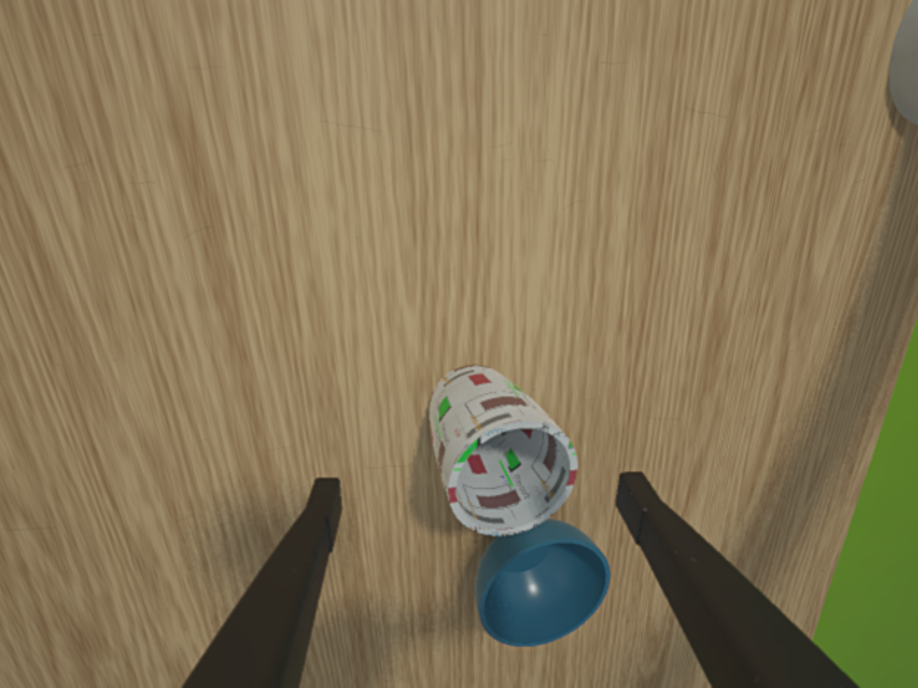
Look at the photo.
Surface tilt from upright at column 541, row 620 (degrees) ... 12
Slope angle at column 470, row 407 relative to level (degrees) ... 87
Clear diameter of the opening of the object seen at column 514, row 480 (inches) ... 2
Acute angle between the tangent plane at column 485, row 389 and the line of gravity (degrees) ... 4
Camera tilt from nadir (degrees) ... 26
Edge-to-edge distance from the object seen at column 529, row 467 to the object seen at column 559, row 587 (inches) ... 2
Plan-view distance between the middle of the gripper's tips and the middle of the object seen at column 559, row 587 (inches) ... 7
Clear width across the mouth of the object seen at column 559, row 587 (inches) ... 3
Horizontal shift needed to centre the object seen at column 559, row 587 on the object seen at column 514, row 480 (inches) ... 5
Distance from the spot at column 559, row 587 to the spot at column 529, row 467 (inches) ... 6
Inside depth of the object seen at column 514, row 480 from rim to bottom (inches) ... 3
